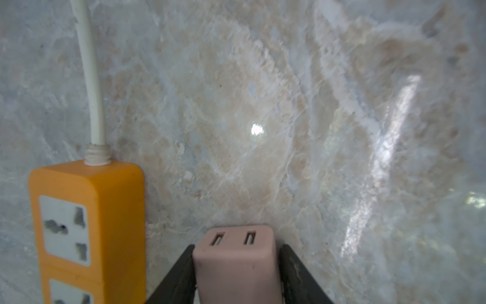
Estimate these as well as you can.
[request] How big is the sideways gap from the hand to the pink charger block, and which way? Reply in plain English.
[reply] The lateral move that lines the hand up with the pink charger block is 2mm to the left.
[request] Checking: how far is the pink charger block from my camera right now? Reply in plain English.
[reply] The distance from the camera to the pink charger block is 79mm.
